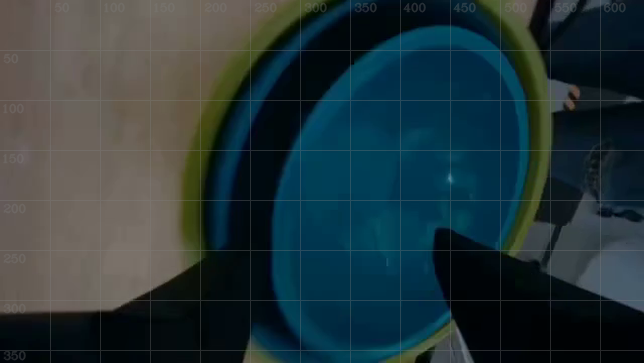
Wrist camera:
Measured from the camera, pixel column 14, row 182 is 15.3cm away.
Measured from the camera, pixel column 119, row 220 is 17.6cm away.
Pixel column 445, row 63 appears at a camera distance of 15.4cm.
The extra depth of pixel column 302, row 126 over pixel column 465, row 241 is 3.1cm.
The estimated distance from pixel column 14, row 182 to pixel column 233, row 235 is 11.7cm.
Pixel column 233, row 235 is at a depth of 12.5cm.
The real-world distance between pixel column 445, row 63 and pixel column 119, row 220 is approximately 18.8cm.
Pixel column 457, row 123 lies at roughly 17.9cm from the camera.
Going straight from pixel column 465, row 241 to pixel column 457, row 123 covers 10.7cm.
